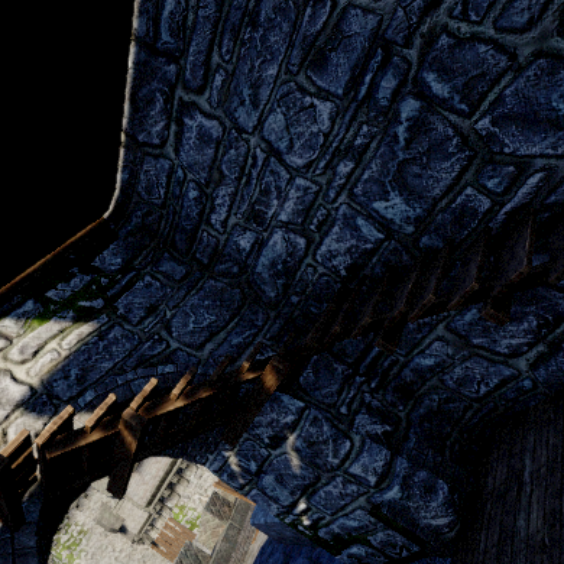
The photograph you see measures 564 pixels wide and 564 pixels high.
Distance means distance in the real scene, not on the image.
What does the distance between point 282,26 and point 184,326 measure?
10.9 ft

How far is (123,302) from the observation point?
5.65 meters

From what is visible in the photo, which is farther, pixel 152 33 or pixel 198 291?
pixel 198 291

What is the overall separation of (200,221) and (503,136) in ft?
11.5

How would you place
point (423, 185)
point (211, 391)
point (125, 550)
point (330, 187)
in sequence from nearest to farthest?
point (211, 391)
point (423, 185)
point (330, 187)
point (125, 550)

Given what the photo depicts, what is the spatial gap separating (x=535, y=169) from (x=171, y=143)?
379 centimetres

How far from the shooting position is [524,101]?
4111 mm

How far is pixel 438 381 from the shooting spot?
19.7ft

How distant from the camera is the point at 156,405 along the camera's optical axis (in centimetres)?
387

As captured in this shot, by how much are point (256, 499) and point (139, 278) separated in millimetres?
3623

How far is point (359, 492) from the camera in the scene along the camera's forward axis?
17.3ft

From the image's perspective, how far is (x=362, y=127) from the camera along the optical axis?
4703 millimetres

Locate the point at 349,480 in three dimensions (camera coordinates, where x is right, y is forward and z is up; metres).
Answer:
(0.78, 5.24, -2.32)

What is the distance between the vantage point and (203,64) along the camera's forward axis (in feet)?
16.3

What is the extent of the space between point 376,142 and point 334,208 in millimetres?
831

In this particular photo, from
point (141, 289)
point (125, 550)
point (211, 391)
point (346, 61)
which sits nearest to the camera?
point (211, 391)

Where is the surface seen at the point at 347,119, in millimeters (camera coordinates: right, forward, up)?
(599, 4713, 1514)

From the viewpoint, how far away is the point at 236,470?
624 centimetres

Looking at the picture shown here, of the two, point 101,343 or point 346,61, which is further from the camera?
point 101,343

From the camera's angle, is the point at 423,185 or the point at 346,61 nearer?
the point at 346,61

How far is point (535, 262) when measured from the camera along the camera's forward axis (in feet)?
15.6

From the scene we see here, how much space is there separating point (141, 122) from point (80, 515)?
122ft

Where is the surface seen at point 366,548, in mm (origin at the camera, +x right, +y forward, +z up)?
(1137, 5969, -3601)
